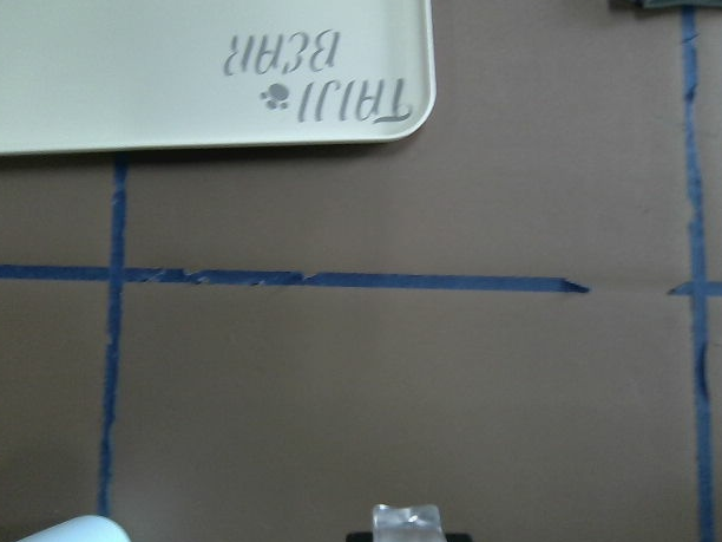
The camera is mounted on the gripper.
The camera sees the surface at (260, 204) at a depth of 37.8 centimeters.
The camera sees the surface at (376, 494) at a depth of 36.0 centimeters.
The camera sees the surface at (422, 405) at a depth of 36.5 centimeters.
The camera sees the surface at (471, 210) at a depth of 37.5 centimeters.
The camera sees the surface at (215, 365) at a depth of 37.0 centimeters.
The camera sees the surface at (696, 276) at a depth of 36.8 centimeters.
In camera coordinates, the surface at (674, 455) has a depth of 35.8 centimeters.
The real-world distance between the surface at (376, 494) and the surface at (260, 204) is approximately 21.0 centimeters.
